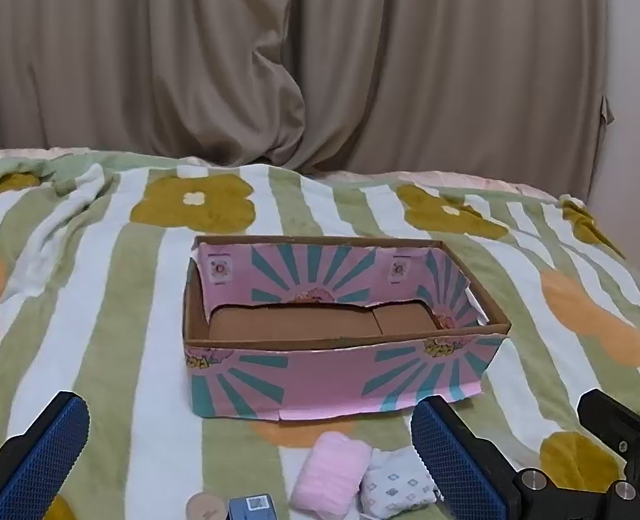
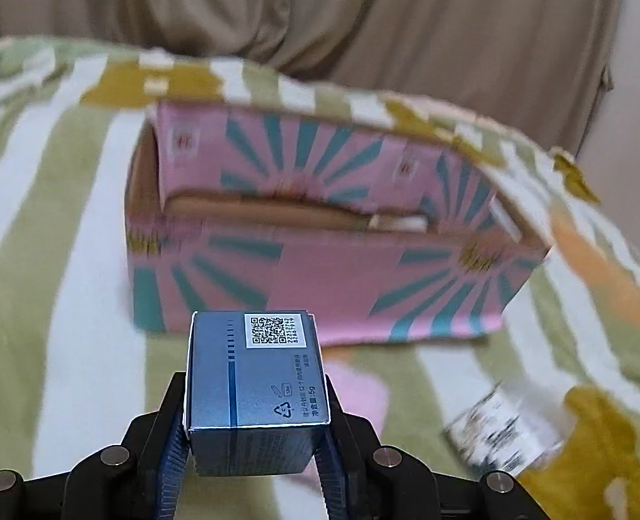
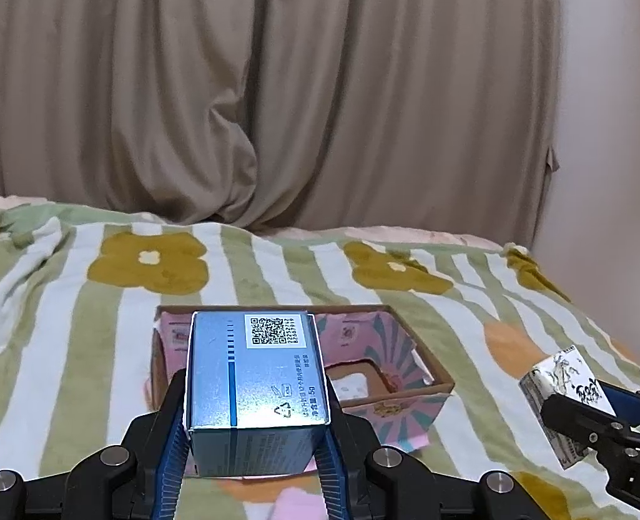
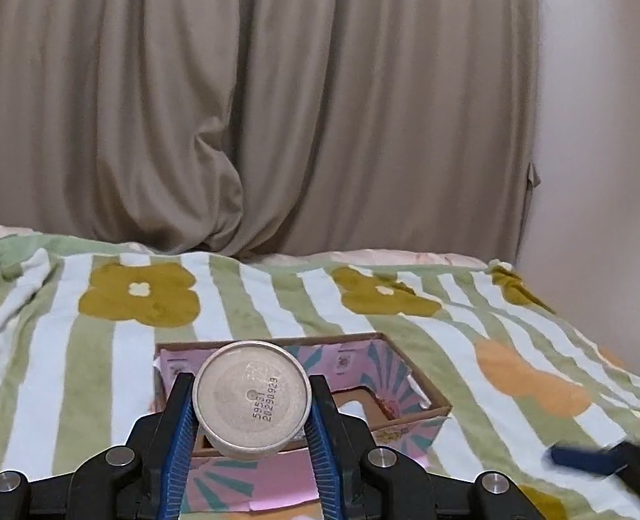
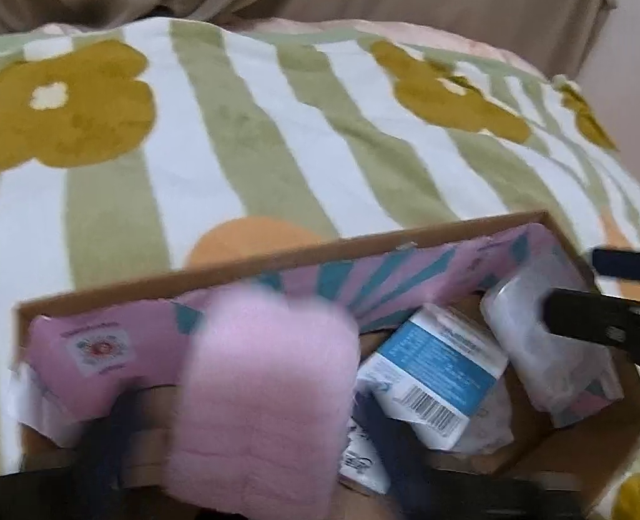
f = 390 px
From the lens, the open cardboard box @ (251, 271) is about sixteen centimetres away.
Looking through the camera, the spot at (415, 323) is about twenty-three centimetres away.
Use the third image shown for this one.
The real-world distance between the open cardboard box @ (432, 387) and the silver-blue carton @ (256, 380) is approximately thirty-six centimetres.
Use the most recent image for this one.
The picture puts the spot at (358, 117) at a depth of forty-five centimetres.
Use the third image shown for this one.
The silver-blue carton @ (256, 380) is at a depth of ten centimetres.
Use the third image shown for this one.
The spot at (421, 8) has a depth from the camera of one hundred centimetres.
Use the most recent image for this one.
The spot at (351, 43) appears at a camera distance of fifty-eight centimetres.
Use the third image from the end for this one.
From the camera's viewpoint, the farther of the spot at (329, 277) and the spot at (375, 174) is the spot at (375, 174).
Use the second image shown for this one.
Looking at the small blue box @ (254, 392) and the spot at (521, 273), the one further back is the spot at (521, 273).
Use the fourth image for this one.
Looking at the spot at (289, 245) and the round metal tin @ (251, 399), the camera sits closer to the round metal tin @ (251, 399).
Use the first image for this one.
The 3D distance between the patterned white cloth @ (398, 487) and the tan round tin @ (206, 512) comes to sixteen centimetres.
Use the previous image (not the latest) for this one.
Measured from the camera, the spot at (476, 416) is fifty-eight centimetres away.
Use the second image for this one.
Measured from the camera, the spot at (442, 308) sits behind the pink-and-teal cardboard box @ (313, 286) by five centimetres.
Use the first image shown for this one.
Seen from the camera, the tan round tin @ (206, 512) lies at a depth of twenty-five centimetres.
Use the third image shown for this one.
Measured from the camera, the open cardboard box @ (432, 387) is forty-one centimetres away.
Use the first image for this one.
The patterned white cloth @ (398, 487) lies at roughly twenty-eight centimetres from the camera.
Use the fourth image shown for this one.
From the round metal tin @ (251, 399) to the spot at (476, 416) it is sixty-one centimetres.
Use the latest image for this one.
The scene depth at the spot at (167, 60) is forty-three centimetres.
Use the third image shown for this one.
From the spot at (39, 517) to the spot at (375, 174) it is one hundred seventeen centimetres.
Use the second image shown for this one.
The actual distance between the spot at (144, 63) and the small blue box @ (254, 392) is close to eighty centimetres.
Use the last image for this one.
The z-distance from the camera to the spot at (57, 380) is thirteen centimetres.
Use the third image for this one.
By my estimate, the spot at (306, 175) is one hundred centimetres from the camera.
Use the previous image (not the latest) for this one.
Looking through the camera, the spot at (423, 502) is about six centimetres away.
